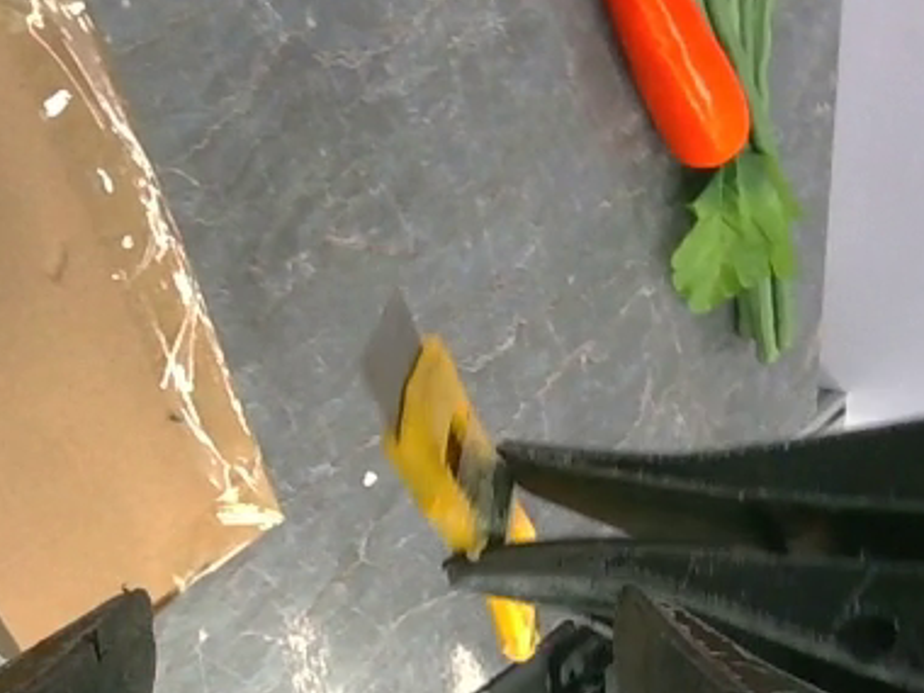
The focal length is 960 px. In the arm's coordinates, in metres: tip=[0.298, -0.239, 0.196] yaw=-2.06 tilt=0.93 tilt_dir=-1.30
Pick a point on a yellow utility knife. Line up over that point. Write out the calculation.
Yellow utility knife: pixel (443, 453)
Spot straight below the gripper: (11, 452)
Error right in the image ≈ 0.018 m
Error up in the image ≈ 0.021 m
Image right, in the arm's axes = (cos(yaw), sin(yaw)) = (cos(-2.06), sin(-2.06)) = (-0.470, -0.883)
Image up, in the arm's axes = (-sin(yaw), cos(yaw)) = (0.883, -0.470)
Move = error right × image right + error up × image up = 0.018 × (-0.470, -0.883) + 0.021 × (0.883, -0.470) = (0.010, -0.026) m
Goal = tip + move = (0.298, -0.239) + (0.010, -0.026) = (0.308, -0.265) m
Length of the move = √(0.010² + (-0.026)²) = 0.028 m
Lined up to begin with (within 0.02 m)? 0.028 ≥ 0.02, so no
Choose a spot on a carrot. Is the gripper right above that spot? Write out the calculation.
Carrot: pixel (667, 30)
Spot straight below the gripper: (11, 452)
Error right in the image ≈ 0.335 m
Error up in the image ≈ 0.137 m
Image right, in the arm's axes = (cos(yaw), sin(yaw)) = (cos(-2.06), sin(-2.06)) = (-0.470, -0.883)
Image up, in the arm's axes = (-sin(yaw), cos(yaw)) = (0.883, -0.470)
Move = error right × image right + error up × image up = 0.335 × (-0.470, -0.883) + 0.137 × (0.883, -0.470) = (-0.036, -0.360) m
Goal = tip + move = (0.298, -0.239) + (-0.036, -0.360) = (0.262, -0.599) m
Length of the move = √((-0.036)² + (-0.360)²) = 0.362 m
Lined up (within 0.02 m)? 0.362 ≥ 0.02, so no
